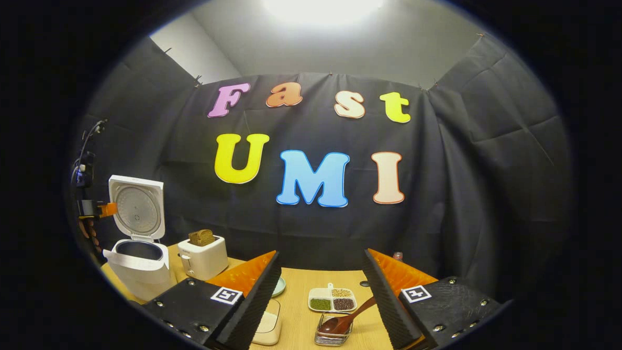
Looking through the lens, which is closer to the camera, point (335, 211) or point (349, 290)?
point (349, 290)

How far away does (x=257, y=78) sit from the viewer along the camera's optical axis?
100.5 cm

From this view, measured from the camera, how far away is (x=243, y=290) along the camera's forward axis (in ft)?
0.24

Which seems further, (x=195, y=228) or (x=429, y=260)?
(x=195, y=228)

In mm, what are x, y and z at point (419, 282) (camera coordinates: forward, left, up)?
(67, -67, -76)

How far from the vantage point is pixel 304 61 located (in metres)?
1.75

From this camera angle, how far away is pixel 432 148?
0.81 metres

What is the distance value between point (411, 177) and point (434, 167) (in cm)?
16.7

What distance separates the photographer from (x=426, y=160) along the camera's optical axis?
2.639 feet

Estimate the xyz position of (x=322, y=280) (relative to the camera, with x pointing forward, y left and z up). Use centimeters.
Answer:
(58.3, -4.1, -50.3)

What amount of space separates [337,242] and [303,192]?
32.9 cm

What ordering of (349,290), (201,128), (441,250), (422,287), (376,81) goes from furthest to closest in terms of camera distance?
(376,81)
(201,128)
(441,250)
(349,290)
(422,287)

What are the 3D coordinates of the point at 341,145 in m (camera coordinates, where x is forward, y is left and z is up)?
(0.886, -0.161, 0.182)

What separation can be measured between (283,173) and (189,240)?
57.8cm

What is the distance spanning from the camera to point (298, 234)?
77.9 centimetres

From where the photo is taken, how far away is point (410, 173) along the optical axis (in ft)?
2.72

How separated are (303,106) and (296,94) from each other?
0.14m

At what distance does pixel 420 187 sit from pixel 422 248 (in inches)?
14.94

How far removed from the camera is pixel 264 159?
0.87 metres

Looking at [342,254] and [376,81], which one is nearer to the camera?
[342,254]

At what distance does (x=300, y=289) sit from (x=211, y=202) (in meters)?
0.68

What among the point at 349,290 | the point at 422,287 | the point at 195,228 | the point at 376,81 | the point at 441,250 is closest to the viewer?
the point at 422,287

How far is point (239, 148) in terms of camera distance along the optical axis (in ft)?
2.87
